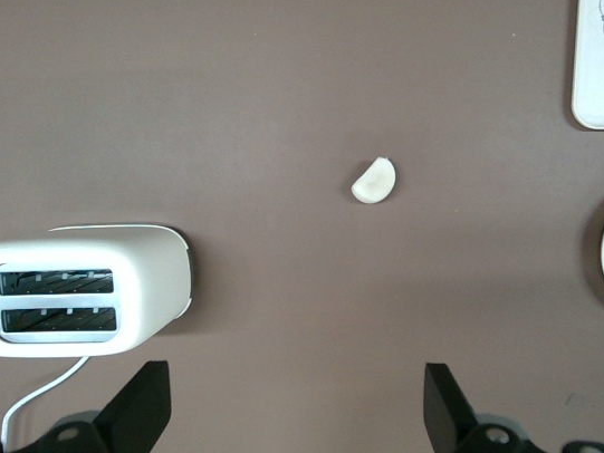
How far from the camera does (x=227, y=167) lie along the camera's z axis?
0.61 m

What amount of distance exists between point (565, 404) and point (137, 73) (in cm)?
76.3

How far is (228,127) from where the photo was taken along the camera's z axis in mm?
602

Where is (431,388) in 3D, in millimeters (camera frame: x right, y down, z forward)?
(42, 53, 139)

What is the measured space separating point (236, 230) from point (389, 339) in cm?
26.6

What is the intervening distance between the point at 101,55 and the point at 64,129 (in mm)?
117

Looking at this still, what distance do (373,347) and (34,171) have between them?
0.55 m

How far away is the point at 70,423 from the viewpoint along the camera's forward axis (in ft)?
0.37

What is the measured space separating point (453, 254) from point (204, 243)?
1.146 feet

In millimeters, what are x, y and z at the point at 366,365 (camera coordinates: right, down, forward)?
(93, 199, 615)

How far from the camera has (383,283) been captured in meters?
0.60

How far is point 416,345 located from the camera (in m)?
0.61

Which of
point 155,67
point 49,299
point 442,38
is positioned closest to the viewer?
point 49,299

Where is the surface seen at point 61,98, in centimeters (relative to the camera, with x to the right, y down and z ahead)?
(-33.5, -17.9, 61.8)

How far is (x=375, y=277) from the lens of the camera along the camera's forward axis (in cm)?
60.3

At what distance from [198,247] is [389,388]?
34.0cm

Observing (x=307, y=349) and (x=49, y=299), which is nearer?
(x=49, y=299)

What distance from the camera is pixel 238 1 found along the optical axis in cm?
58.5

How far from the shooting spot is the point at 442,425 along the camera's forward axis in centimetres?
12.4

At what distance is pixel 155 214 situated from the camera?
2.040 feet

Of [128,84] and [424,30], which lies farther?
[128,84]

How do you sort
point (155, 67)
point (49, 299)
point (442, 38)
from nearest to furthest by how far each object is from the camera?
point (49, 299), point (442, 38), point (155, 67)
